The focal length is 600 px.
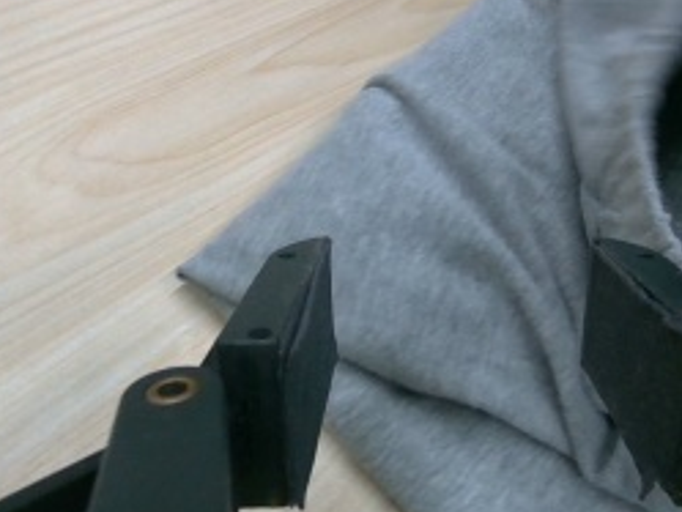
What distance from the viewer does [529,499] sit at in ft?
0.49

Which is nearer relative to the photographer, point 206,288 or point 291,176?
point 206,288

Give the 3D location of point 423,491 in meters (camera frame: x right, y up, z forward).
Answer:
(0.021, -0.059, 0.148)

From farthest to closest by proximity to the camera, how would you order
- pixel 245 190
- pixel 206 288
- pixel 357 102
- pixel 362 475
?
pixel 357 102 > pixel 245 190 > pixel 206 288 > pixel 362 475

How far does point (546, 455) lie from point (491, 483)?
0.73 inches

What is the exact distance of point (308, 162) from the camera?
0.663ft

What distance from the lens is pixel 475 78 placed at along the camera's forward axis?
0.23 m

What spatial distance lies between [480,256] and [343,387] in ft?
0.20

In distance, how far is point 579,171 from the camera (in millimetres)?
207

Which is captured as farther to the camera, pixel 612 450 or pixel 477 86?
pixel 477 86

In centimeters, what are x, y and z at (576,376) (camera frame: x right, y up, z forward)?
(6.7, -3.4, 16.3)

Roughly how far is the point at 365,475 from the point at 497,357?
0.05m

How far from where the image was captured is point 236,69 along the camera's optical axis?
227 millimetres

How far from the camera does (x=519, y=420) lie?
0.520 ft

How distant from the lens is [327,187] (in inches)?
7.71

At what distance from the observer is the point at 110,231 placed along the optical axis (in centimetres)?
17.9

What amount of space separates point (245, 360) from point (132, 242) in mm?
117

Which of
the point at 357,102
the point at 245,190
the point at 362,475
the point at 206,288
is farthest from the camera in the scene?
the point at 357,102

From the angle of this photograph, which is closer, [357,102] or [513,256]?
[513,256]

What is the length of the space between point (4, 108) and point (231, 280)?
0.10m

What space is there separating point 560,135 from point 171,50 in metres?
0.15

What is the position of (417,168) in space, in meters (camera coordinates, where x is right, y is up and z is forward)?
(0.027, 0.030, 0.201)

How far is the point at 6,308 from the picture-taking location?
16.1cm
